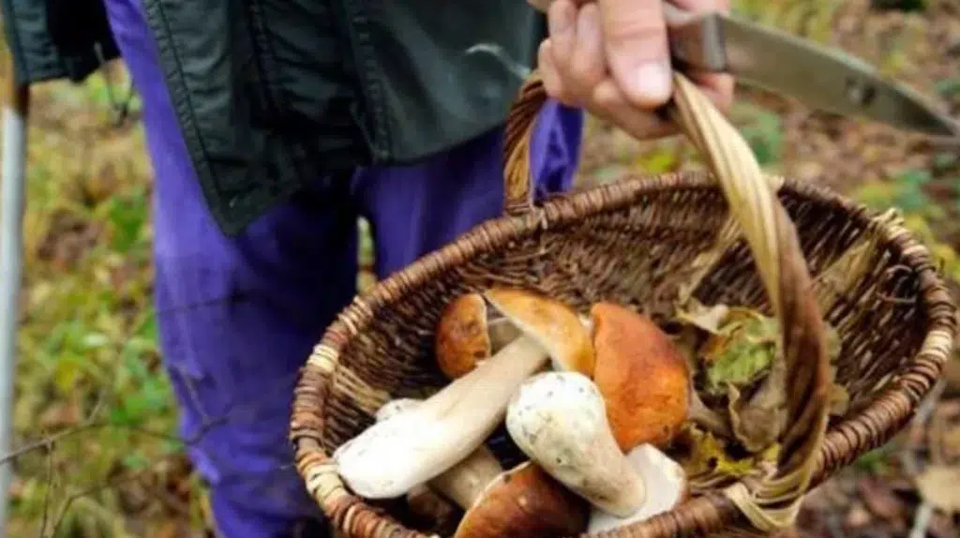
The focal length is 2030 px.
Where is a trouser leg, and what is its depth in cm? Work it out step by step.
Position in the image: (461, 187)
Edge pixels: (372, 230), (582, 131)
Size in pixels = √((582 - 372)² + (230 - 131)²) = 232 px
Real size ≈ 15.8 cm
Depth = focal length · real size / size in pixels = 2030 · 15.8 / 232 = 138.2 cm
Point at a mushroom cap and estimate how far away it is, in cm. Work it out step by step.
Position in the image: (638, 377)
Edge pixels: (613, 304), (662, 444)
Size in pixels = √((662 - 613)² + (444 - 304)²) = 148 px
Real size ≈ 8.7 cm
Depth = focal length · real size / size in pixels = 2030 · 8.7 / 148 = 119.3 cm
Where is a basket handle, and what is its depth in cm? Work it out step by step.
Position in the image: (769, 263)
Edge pixels: (534, 72), (815, 463)
Size in pixels = √((815 - 534)² + (463 - 72)²) = 481 px
Real size ≈ 23.9 cm
Depth = focal length · real size / size in pixels = 2030 · 23.9 / 481 = 100.9 cm
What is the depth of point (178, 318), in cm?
147.2
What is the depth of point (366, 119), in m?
1.299
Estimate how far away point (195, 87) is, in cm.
125.7
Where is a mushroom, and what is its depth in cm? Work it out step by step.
Position in the image: (464, 403)
Edge pixels: (354, 491), (575, 313)
Size in pixels = √((575 - 354)² + (491 - 313)²) = 284 px
Real size ≈ 16.7 cm
Depth = focal length · real size / size in pixels = 2030 · 16.7 / 284 = 119.4 cm
